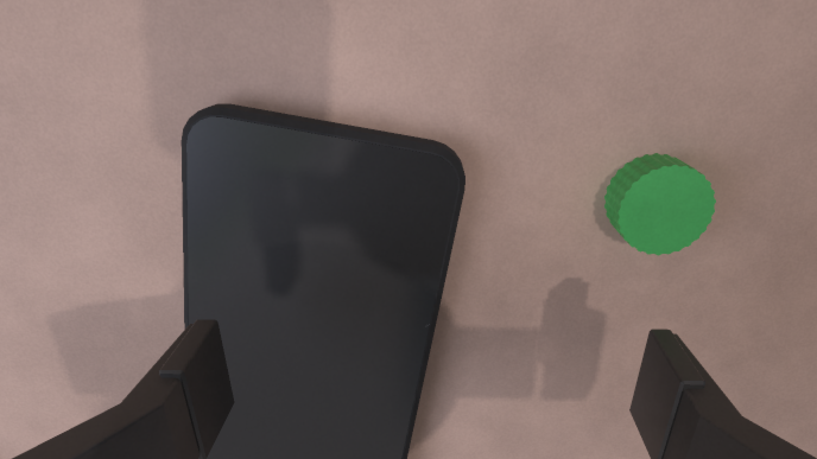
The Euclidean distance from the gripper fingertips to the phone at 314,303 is 42 millimeters.
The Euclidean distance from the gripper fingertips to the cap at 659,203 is 69 millimeters.
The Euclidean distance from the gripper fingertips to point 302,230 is 49 millimeters.
